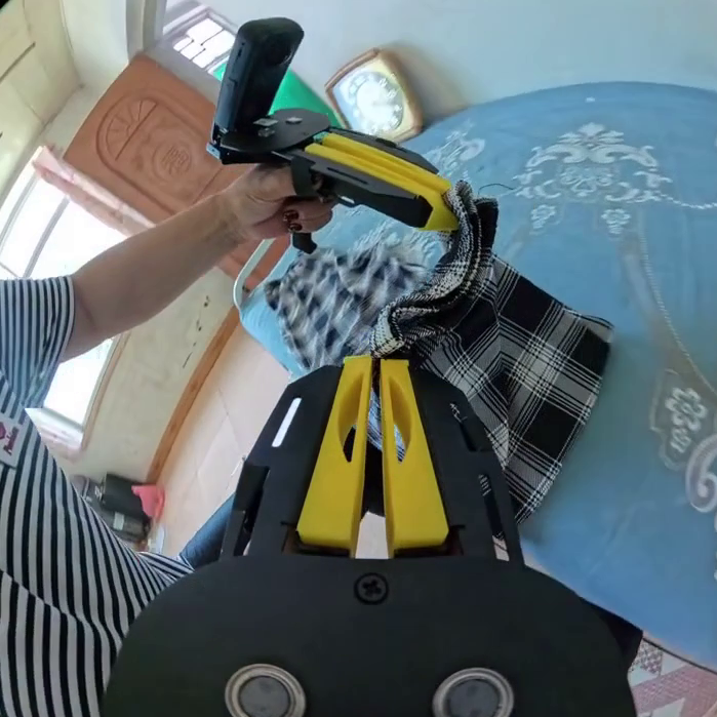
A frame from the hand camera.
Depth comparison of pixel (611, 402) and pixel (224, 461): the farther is pixel (224, 461).
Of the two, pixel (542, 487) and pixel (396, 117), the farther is pixel (396, 117).
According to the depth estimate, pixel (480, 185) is 404 millimeters from the camera.
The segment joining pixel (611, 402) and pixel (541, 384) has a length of 59 millimeters.
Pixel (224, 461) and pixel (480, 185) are 1761 millimeters apart.
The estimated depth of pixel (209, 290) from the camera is 2284 millimeters.
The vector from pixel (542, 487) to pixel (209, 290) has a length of 2633 millimeters.
